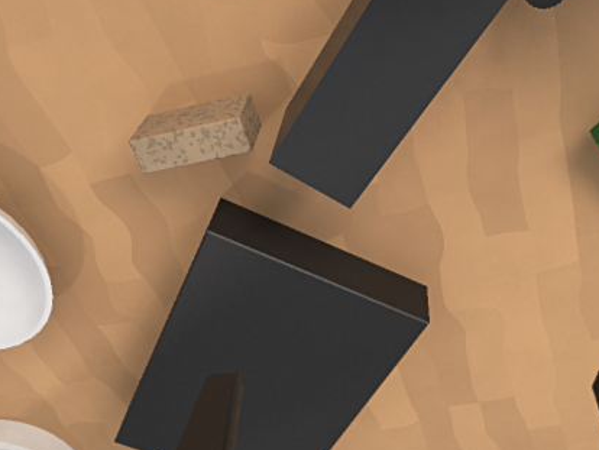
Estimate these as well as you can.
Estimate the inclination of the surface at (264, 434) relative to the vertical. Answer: 90°
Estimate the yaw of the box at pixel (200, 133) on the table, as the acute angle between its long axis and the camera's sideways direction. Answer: 17°
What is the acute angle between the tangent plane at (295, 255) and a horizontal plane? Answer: 90°
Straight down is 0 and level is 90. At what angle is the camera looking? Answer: 34°
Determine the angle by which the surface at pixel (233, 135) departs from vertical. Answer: 89°
